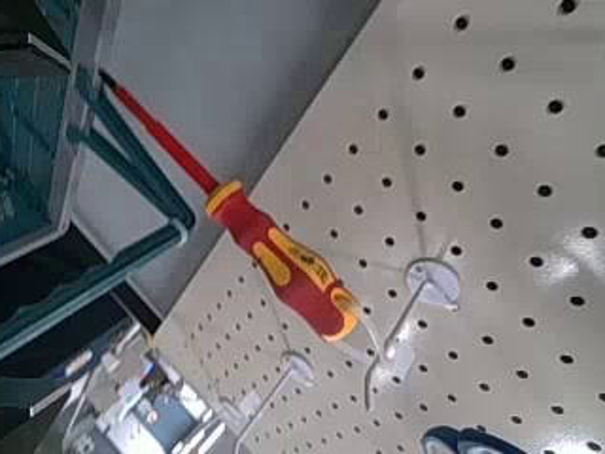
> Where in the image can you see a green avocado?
I can't answer that: there isn't a green avocado in the photo.
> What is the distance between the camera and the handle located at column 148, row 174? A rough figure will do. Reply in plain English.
That's 0.26m.
